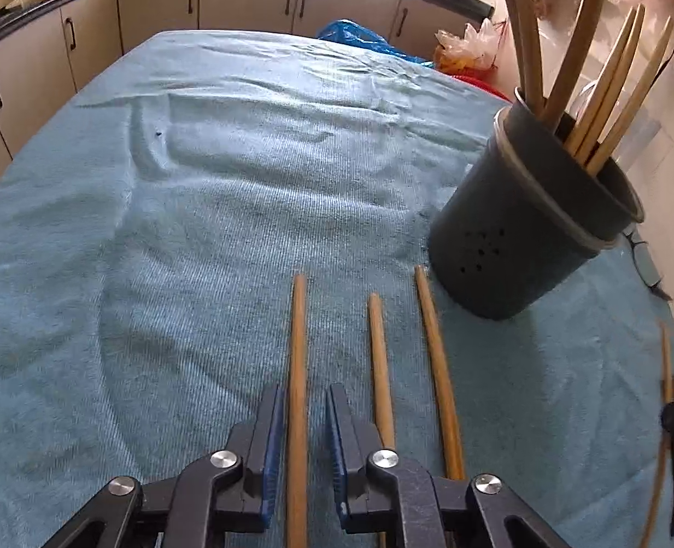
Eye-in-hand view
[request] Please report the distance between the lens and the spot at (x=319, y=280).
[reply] 6.2 inches
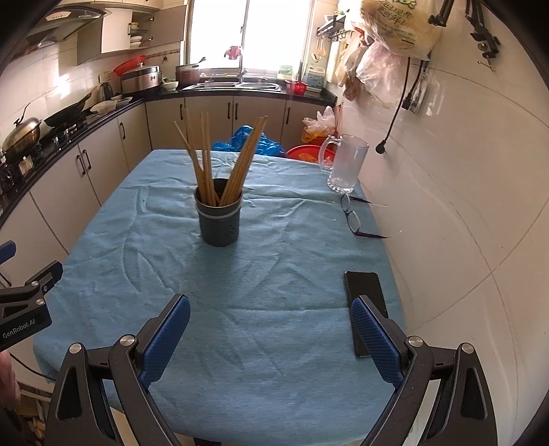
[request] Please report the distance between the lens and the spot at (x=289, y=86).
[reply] 49.0 inches
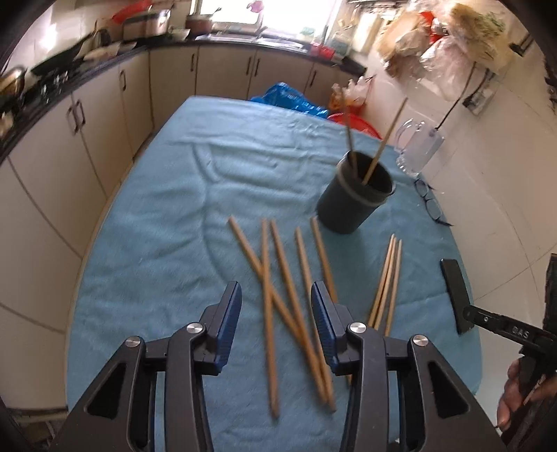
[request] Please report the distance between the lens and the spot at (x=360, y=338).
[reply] 2.7 inches
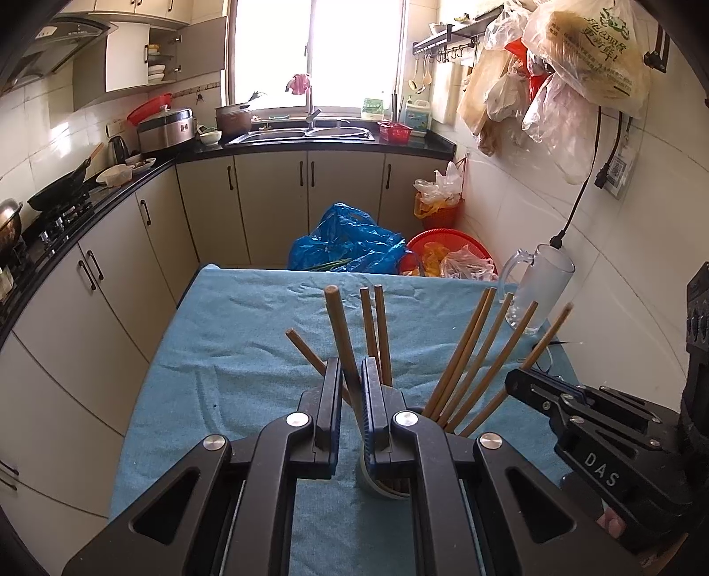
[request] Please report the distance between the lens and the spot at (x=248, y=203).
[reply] 51.1 inches
